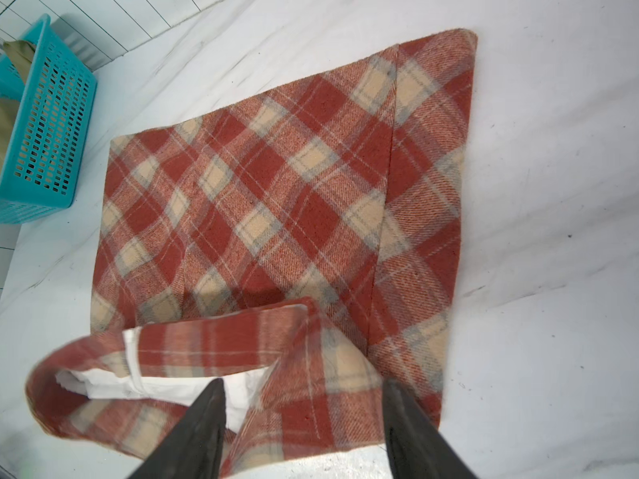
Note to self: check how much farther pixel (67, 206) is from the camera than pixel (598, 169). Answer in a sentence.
The gap is 26.8cm.

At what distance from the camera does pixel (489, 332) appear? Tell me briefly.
Approximately 20.0cm.

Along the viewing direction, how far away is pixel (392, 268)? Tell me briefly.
About 23.0cm.

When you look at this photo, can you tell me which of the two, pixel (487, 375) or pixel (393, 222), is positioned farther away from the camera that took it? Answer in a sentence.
My answer is pixel (393, 222).

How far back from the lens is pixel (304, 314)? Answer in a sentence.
It's roughly 22.1cm from the lens.

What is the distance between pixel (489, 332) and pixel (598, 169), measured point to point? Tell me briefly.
Somewhere around 13.0cm.

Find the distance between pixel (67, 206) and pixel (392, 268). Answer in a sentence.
That's roughly 58.2cm.

